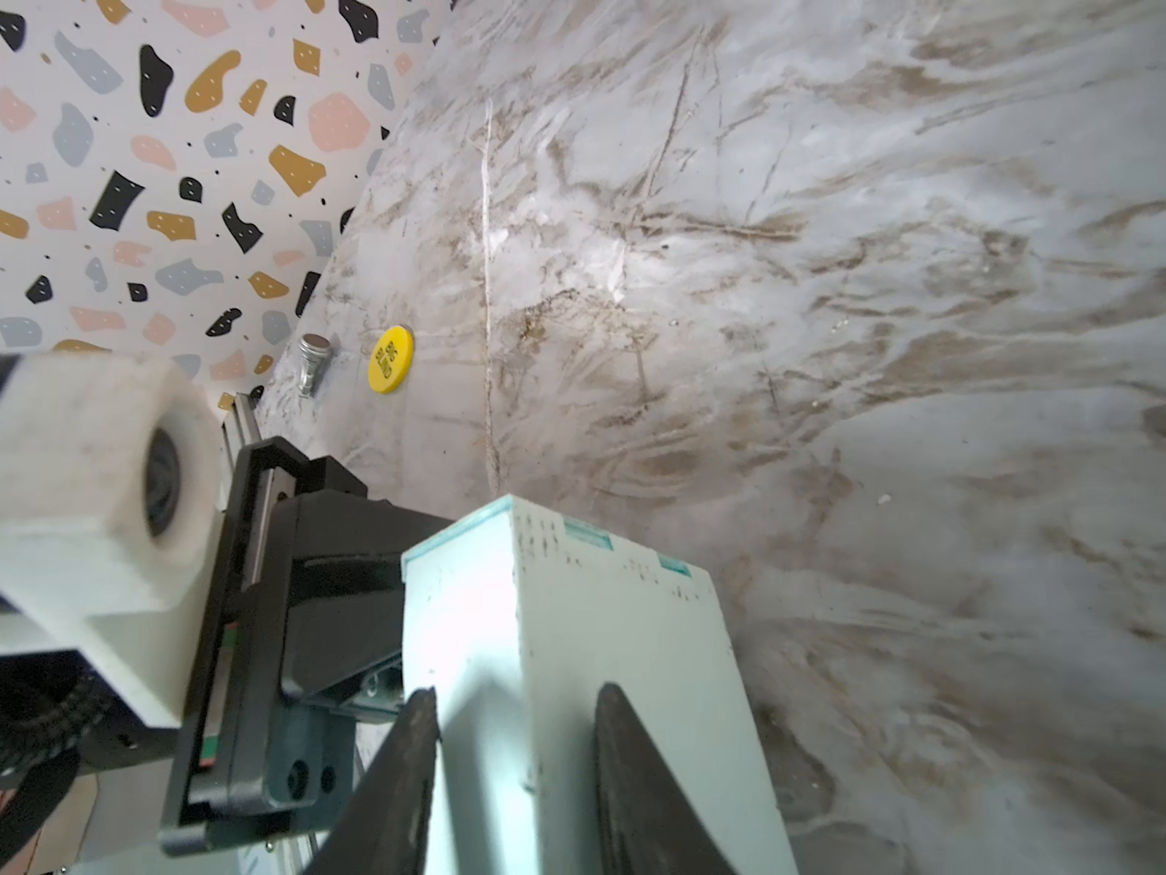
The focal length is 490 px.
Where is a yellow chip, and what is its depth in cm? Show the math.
Position in the image: (392, 354)
Edges: (378, 391), (403, 327)
Size in the image = √((403 - 378)² + (391 - 327)²) = 69 px
Actual size ≈ 4.9 cm
Distance from the camera = focal length · actual size / size in the image = 490 · 4.9 / 69 = 34.8 cm
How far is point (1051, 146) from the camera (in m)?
0.149
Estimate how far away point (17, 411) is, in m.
0.071
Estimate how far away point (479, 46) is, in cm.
41.5
